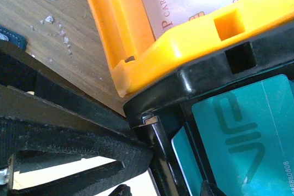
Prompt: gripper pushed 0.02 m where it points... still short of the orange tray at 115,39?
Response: Yes

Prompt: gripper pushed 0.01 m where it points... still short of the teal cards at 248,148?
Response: Yes

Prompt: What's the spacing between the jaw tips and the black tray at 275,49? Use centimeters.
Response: 7.1 cm

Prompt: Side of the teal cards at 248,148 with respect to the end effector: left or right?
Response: Right

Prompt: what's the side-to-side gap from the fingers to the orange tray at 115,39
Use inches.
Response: Left by 1.0 in

